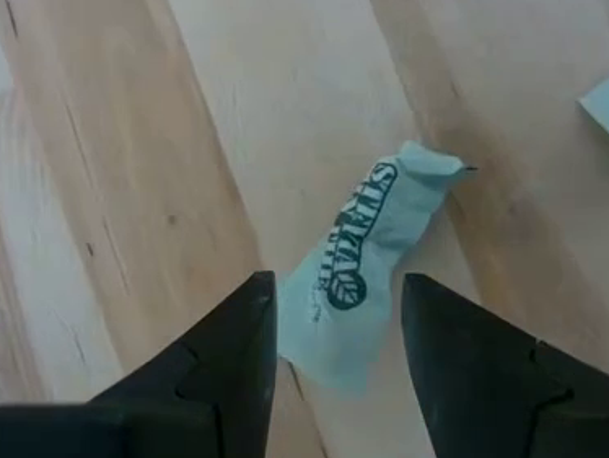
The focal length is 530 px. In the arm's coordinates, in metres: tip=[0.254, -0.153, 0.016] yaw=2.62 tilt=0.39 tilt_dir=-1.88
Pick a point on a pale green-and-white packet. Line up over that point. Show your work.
Pale green-and-white packet: at (362, 258)
Where the gripper would land: (341, 296)
Gap right in the picture ≈ 0.004 m
Gap up in the picture ≈ 0.008 m
Picture right, in the arm's axes = (cos(yaw), sin(yaw)) = (cos(2.62), sin(2.62)) = (-0.867, 0.498)
Picture up, in the arm's axes = (-sin(yaw), cos(yaw)) = (-0.498, -0.867)
Move = gap right × picture right + gap up × picture up = 0.004 × (-0.867, 0.498) + 0.008 × (-0.498, -0.867) = (-0.007, -0.005) m
New position = tip + move = (0.254, -0.153) + (-0.007, -0.005) = (0.247, -0.158) m
Length of the move = √((-0.007)² + (-0.005)²) = 0.009 m
Lined up before the move (within 0.02 m)? 0.009 < 0.02, so yes
